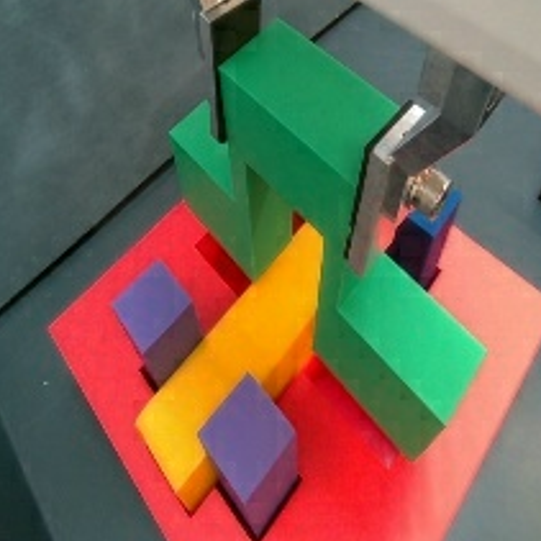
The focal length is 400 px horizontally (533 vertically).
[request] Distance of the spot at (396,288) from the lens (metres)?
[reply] about 0.171 m
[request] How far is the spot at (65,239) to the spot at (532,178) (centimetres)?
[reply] about 42.0 cm
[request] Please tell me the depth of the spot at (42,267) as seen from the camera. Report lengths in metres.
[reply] about 0.343 m
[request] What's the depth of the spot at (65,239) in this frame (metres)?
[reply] about 0.351 m
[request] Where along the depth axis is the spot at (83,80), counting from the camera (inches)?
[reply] about 13.7 in
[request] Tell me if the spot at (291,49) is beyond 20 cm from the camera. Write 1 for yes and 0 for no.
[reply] 0
